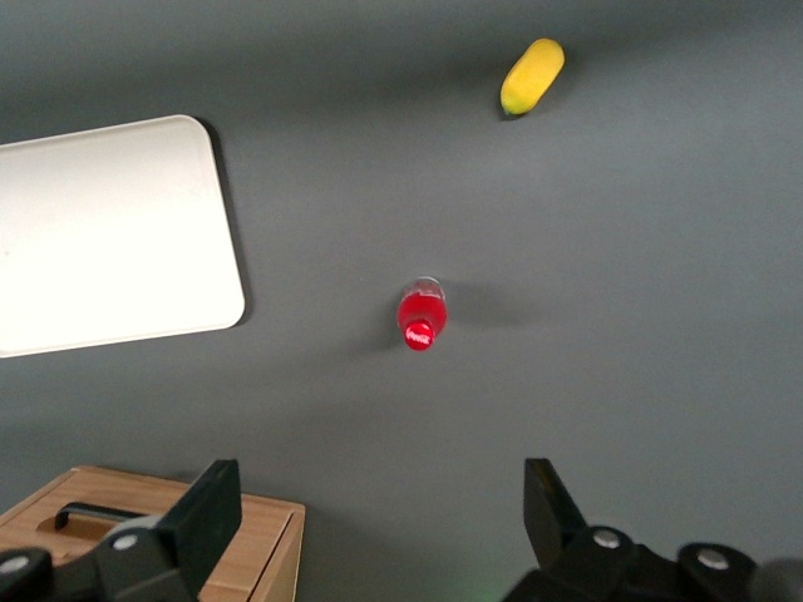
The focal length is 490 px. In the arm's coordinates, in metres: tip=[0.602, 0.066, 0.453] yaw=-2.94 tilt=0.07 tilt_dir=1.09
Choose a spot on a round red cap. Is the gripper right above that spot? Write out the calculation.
Round red cap: pixel (419, 335)
Going straight down, the gripper lands at: (416, 286)
Offset right in the picture ≈ 0.007 m
Offset up in the picture ≈ -0.027 m
Picture right, in the arm's axes = (cos(yaw), sin(yaw)) = (cos(-2.94), sin(-2.94)) = (-0.980, -0.200)
Picture up, in the arm's axes = (-sin(yaw), cos(yaw)) = (0.200, -0.980)
Move = offset right × picture right + offset up × picture up = 0.007 × (-0.980, -0.200) + (-0.027) × (0.200, -0.980) = (-0.012, 0.025) m
Target = tip + move = (0.602, 0.066) + (-0.012, 0.025) = (0.590, 0.091) m
Length of the move = √((-0.012)² + 0.025²) = 0.028 m
Lined up (within 0.02 m)? 0.028 ≥ 0.02, so no
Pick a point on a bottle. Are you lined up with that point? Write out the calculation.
Bottle: pixel (422, 307)
Going straight down, the gripper lands at: (416, 286)
Offset right in the picture ≈ 0.008 m
Offset up in the picture ≈ -0.013 m
Picture right, in the arm's axes = (cos(yaw), sin(yaw)) = (cos(-2.94), sin(-2.94)) = (-0.980, -0.200)
Picture up, in the arm's axes = (-sin(yaw), cos(yaw)) = (0.200, -0.980)
Move = offset right × picture right + offset up × picture up = 0.008 × (-0.980, -0.200) + (-0.013) × (0.200, -0.980) = (-0.010, 0.011) m
Target = tip + move = (0.602, 0.066) + (-0.010, 0.011) = (0.592, 0.077) m
Length of the move = √((-0.010)² + 0.011²) = 0.015 m
Lined up (within 0.02 m)? 0.015 < 0.02, so yes
